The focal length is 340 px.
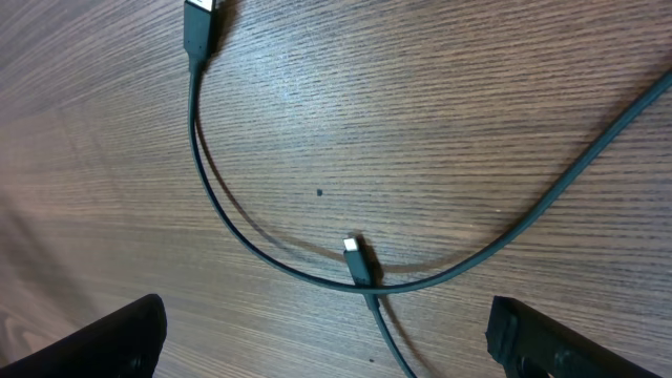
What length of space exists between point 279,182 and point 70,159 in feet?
0.72

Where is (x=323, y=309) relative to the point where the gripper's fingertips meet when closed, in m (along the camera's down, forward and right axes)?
(0.039, 0.112, -0.005)

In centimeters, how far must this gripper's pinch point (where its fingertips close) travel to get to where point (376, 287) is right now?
8.6

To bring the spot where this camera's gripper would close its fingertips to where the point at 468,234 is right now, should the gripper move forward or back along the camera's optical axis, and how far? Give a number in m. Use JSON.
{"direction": "forward", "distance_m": 0.054}

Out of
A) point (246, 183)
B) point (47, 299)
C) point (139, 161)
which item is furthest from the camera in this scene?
point (47, 299)

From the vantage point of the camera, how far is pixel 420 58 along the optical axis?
13.4 cm

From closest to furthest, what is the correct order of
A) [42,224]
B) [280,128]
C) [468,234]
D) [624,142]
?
[624,142], [468,234], [280,128], [42,224]

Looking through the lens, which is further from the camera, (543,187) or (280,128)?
(280,128)

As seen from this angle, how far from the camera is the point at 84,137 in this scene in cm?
26.6

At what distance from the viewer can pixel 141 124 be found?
22.8cm

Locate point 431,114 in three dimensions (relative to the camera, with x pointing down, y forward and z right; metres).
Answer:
(-0.030, 0.139, 0.040)

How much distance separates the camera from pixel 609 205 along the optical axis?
121mm

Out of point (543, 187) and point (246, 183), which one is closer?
point (543, 187)

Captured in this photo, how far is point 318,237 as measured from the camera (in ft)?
0.62

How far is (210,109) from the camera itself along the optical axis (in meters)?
0.19

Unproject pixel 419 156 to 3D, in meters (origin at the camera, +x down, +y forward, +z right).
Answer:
(-0.013, 0.147, 0.037)

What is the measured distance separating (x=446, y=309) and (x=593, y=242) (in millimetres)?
70

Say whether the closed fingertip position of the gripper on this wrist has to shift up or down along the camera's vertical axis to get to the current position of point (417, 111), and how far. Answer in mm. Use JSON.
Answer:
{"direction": "up", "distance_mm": 67}

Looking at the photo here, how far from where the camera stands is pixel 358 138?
157mm

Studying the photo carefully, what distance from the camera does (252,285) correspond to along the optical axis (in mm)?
230

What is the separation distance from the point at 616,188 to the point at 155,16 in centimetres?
23.3

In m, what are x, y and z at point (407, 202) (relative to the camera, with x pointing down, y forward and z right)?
(0.006, 0.157, 0.035)

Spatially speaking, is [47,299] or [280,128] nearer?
[280,128]

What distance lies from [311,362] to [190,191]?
141mm

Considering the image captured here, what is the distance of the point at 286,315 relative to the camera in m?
0.23

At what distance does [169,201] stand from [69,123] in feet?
0.38

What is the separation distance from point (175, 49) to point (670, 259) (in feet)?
0.79
